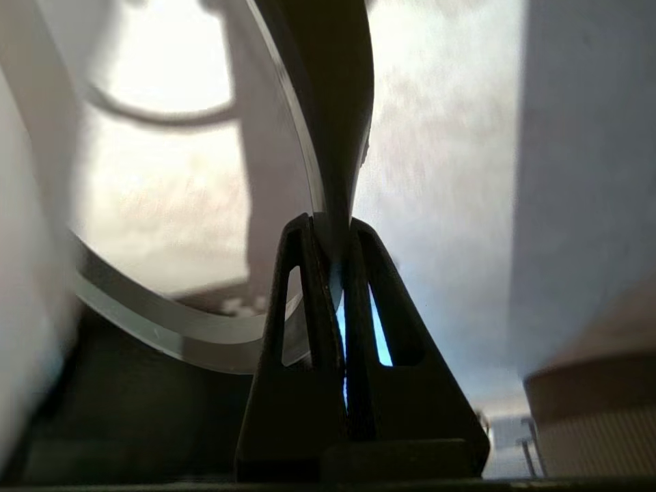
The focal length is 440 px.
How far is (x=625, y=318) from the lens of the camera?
767 mm

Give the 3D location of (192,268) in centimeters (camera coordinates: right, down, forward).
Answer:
(-16.9, 2.7, 53.6)

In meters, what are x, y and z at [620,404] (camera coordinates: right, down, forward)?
(0.521, 0.285, 0.826)

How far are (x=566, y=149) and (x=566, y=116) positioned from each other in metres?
0.042

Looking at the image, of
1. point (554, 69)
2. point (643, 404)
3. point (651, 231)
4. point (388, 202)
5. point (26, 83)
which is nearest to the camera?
point (26, 83)

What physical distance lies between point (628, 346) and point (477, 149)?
67.2cm

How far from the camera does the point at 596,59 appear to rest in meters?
0.347

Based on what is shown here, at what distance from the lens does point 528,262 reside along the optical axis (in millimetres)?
595

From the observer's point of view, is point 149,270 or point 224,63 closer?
point 224,63

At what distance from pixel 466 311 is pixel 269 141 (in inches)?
18.17

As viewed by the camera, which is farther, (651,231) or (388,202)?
(651,231)

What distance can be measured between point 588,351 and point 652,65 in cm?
66.6

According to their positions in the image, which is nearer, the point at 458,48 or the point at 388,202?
the point at 458,48

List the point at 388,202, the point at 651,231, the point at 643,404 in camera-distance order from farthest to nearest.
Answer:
1. the point at 643,404
2. the point at 651,231
3. the point at 388,202

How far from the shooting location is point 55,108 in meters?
0.327

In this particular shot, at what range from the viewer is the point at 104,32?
11.21 inches

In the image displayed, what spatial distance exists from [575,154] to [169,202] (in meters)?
0.393

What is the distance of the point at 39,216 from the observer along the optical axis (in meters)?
0.423

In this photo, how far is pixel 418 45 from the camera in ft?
1.053

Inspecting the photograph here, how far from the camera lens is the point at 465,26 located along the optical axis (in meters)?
0.313

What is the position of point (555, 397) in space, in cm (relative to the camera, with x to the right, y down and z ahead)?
(45.0, 30.1, 90.8)

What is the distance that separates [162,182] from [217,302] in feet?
0.818

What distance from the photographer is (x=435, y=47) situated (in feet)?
1.061
